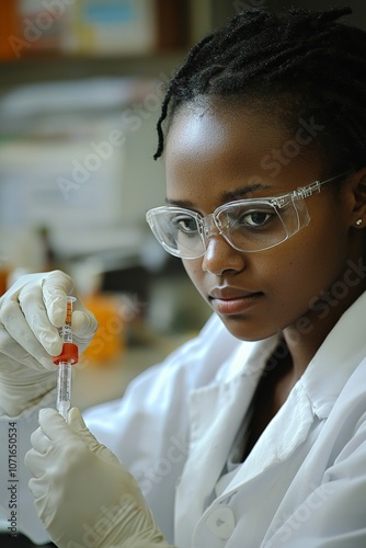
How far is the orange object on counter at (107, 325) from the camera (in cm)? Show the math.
Edges: (103, 294), (101, 365)
Physical size ≈ 7.4 cm
Size in pixels = √((103 − 101)² + (365 − 294)²) = 71 px
Focal length ≈ 1720 px
Distance = focal length × physical size ÷ size in pixels = 1720 × 7.4 ÷ 71 = 179.3 cm
